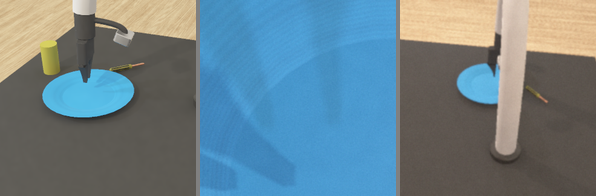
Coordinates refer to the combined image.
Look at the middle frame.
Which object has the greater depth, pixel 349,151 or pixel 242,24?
Pixel 349,151.
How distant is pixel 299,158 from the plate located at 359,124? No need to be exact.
Roughly 3 centimeters.
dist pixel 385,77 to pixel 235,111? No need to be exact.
Roughly 6 centimeters.
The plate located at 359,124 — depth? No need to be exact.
Roughly 15 centimeters.
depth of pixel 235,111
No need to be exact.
Roughly 15 centimeters.
